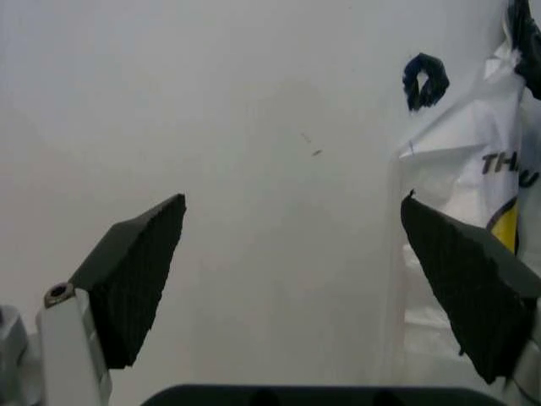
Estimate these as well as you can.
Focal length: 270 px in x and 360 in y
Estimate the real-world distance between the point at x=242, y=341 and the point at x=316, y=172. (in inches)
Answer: 7.7 in
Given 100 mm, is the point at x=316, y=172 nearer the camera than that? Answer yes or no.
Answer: no
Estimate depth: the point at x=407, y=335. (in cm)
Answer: 34.8 cm
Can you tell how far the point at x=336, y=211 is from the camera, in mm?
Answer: 360 mm
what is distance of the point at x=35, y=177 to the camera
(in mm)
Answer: 313 mm
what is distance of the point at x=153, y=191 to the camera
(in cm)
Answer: 33.0 cm
